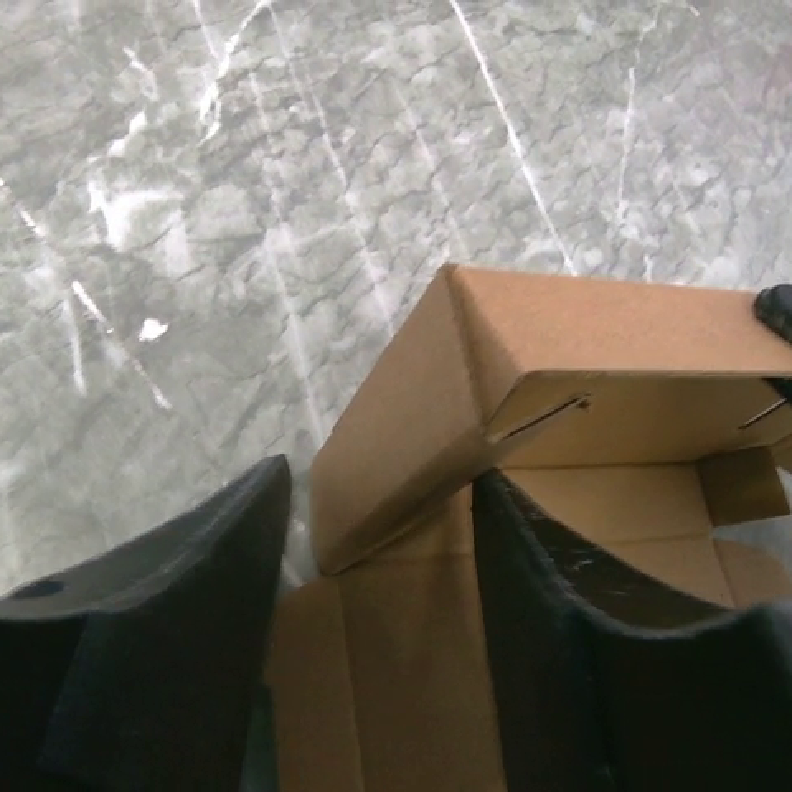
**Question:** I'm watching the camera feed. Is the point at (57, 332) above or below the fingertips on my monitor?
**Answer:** above

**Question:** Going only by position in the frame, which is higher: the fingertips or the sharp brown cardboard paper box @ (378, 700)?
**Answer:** the fingertips

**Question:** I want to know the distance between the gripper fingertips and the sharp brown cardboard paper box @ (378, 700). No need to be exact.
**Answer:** around 5 cm

